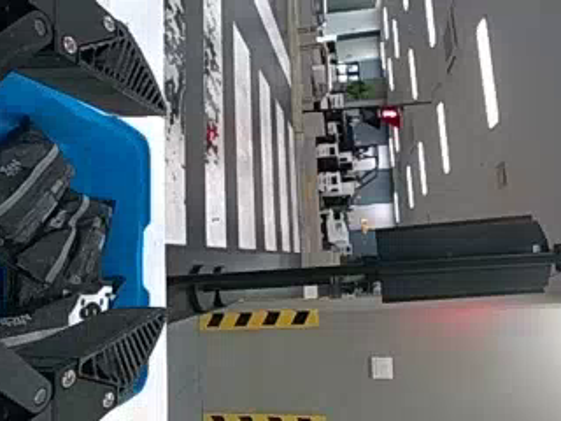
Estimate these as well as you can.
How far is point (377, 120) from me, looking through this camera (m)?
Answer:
6.99 m
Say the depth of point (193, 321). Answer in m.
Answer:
2.47 m
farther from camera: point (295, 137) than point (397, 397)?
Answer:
yes
